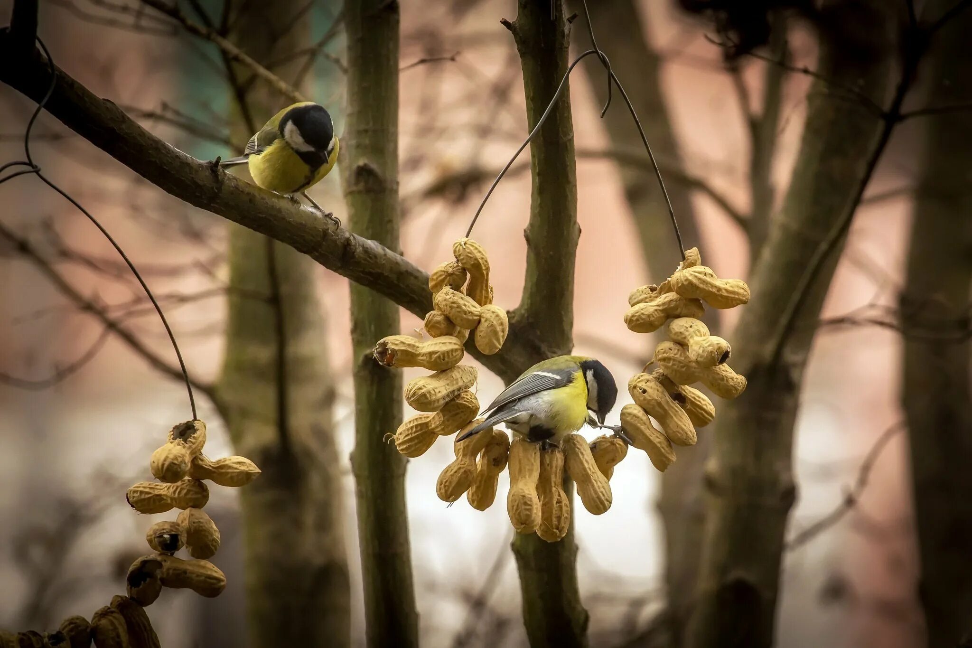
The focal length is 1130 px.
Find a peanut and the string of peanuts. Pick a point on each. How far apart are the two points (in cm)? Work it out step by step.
Peanut: at (552, 496), depth ≈ 69.1 cm
String of peanuts: at (463, 407), depth ≈ 68.0 cm
Gap in the image plane ≈ 7.8 cm
Depth gap = 69.1 - 68.0 = 1.1 cm
Total distance = sqrt(gap in the image plane^2 + depth gap^2) = sqrt(7.8^2 + 1.1^2) = 7.9 cm
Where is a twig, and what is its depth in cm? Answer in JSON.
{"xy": [851, 494], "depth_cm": 120.2}
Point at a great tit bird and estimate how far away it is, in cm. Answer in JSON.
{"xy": [552, 399], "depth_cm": 67.8}
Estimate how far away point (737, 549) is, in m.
1.083
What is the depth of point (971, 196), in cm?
139.1
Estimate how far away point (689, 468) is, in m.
1.483
